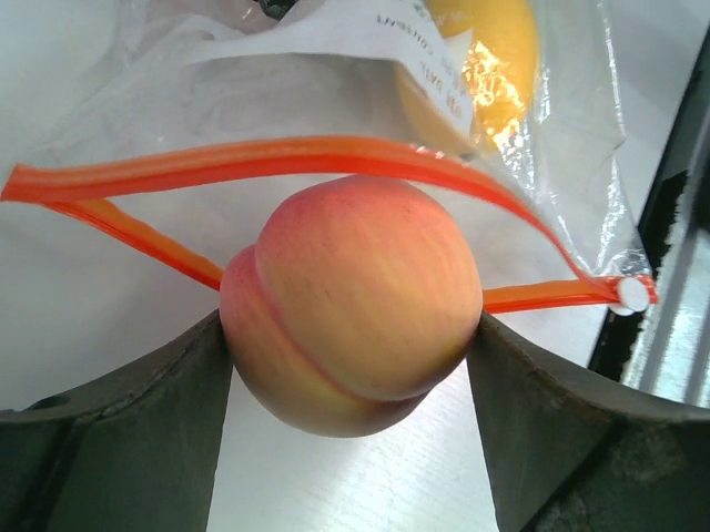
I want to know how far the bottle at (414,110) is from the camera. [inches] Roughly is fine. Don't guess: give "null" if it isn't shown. null
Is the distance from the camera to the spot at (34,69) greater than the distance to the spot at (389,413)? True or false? True
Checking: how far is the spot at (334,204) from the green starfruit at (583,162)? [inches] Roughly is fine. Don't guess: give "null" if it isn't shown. null
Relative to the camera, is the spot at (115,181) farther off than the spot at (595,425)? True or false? True
